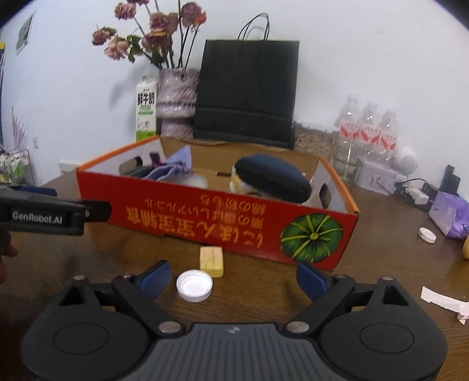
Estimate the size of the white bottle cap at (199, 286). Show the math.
Real span ≈ 3.0 cm
Edges: (176, 286), (212, 286)
Span in the image = 212 − 176 = 36 px
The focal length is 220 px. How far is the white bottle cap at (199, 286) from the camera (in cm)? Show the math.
Distance = focal length × real span ÷ span in the image = 220 × 3.0 ÷ 36 = 18.3 cm
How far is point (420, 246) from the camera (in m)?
0.27
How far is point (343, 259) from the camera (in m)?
0.23
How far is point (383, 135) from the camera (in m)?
0.47
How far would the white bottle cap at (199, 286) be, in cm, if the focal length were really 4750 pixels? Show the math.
Distance = focal length × real span ÷ span in the image = 4750 × 3.0 ÷ 36 = 395.8 cm
